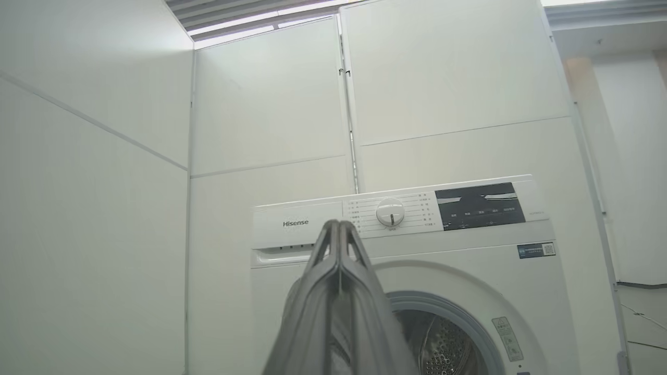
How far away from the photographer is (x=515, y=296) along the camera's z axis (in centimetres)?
39.7

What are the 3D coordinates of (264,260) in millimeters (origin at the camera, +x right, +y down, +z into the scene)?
(-119, 134, 453)

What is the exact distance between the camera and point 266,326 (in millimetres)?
433

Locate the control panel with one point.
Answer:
(479, 205)

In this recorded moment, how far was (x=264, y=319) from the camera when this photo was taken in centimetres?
43.5

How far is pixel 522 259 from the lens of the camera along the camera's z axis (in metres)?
0.405

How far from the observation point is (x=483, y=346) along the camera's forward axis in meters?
0.401

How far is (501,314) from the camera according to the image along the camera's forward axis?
16.07 inches

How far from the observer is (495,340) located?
15.89 inches

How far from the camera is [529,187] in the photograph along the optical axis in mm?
411

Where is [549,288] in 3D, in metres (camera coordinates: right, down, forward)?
(0.347, 0.164, 0.394)
